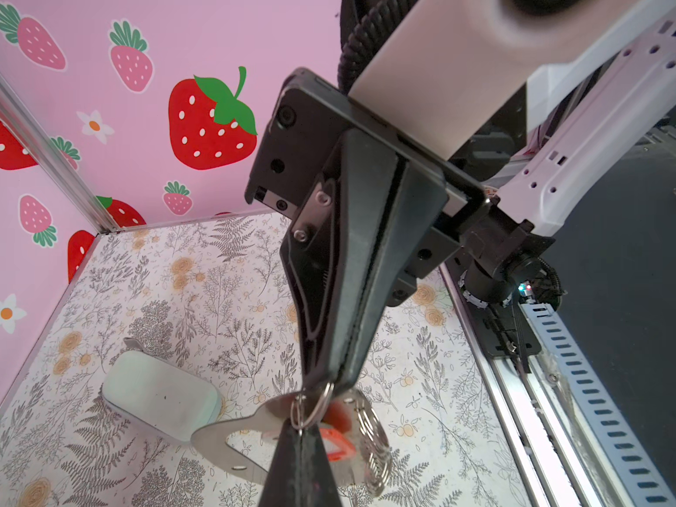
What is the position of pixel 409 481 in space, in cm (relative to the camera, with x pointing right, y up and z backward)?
(8.0, -24.2, -33.6)

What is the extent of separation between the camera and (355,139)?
10.9cm

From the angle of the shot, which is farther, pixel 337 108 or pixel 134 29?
pixel 134 29

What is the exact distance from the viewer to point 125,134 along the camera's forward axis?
539 mm

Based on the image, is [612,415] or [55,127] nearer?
[612,415]

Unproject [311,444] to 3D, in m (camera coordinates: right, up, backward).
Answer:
(-0.008, -0.049, -0.077)

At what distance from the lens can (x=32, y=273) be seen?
48.3cm

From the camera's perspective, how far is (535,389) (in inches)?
15.62

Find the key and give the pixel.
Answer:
(338, 446)

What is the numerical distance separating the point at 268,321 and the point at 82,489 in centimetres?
30.9

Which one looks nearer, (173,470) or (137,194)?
(173,470)

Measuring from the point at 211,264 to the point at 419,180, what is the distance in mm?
522

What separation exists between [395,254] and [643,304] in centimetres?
55.4

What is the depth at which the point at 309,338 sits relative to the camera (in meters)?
0.092

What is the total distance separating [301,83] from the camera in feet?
0.353

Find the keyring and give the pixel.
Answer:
[231, 444]

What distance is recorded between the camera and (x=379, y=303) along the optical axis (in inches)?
3.55

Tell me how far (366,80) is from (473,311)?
1.355 feet

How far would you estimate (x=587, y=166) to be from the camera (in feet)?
1.072
